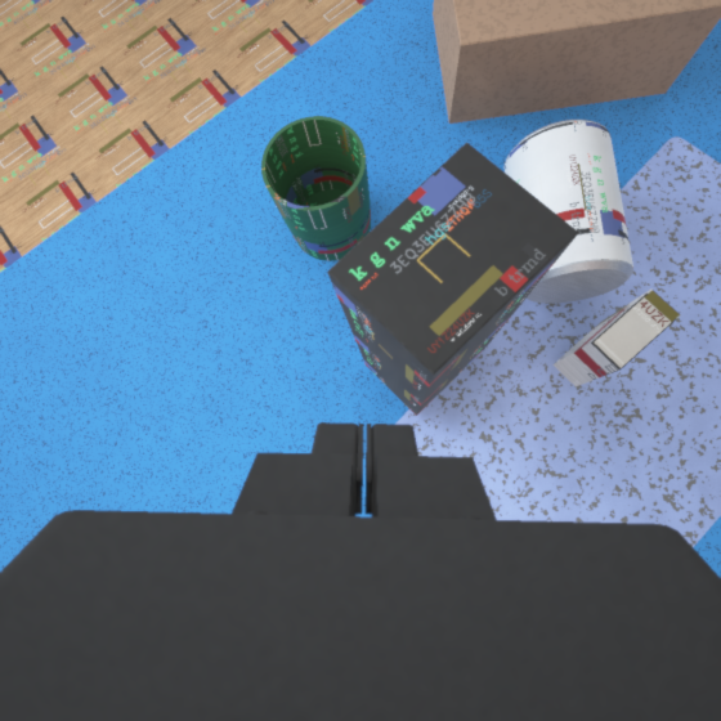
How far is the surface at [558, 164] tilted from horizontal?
about 21°
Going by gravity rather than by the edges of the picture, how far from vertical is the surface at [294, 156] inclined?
about 1°
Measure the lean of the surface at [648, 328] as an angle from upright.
about 90°
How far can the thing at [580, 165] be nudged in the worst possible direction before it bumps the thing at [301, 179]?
about 11 centimeters
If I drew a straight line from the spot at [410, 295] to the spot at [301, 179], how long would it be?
about 24 centimeters
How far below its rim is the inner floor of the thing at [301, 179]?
about 8 centimeters
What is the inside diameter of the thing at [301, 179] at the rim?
about 7 centimeters
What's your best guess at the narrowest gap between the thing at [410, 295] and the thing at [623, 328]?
about 5 centimeters
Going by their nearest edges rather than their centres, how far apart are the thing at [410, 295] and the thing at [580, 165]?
about 4 centimeters
